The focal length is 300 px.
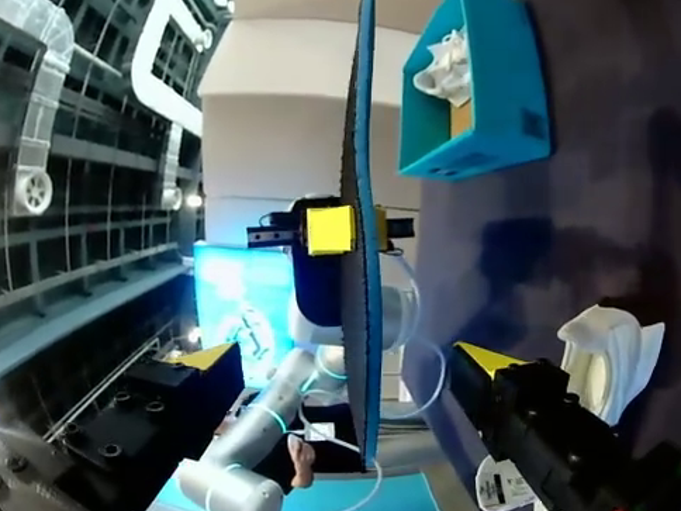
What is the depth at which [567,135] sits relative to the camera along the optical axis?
0.293 metres

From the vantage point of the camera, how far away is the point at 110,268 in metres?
4.404

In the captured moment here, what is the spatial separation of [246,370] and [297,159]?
1.458 meters

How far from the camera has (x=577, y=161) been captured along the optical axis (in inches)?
11.08

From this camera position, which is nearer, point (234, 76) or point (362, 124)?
point (362, 124)

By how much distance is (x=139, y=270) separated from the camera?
5271mm

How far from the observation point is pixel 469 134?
0.332 meters

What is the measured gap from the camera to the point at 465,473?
45.6 centimetres

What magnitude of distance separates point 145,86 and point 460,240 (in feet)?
16.982

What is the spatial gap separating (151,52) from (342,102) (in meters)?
4.173

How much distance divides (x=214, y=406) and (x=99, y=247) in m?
5.808

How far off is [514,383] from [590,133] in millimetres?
373

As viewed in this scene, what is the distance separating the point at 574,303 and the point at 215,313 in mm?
1851

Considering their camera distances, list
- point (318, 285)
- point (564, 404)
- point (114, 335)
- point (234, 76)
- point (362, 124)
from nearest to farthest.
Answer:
point (564, 404)
point (362, 124)
point (318, 285)
point (234, 76)
point (114, 335)

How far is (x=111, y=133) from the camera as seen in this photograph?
3.616 m

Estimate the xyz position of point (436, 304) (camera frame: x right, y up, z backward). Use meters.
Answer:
(0.255, -0.133, -0.752)

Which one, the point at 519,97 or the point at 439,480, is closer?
the point at 519,97

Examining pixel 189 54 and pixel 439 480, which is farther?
pixel 189 54

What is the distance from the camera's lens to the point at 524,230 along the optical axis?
409mm

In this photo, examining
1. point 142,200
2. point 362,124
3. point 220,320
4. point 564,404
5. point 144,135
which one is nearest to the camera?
point 564,404

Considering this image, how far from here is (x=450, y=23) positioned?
410mm

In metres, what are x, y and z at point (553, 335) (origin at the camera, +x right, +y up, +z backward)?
(0.293, -0.116, -0.322)

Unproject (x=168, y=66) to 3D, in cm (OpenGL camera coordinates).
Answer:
(-345.1, 365.0, -423.1)
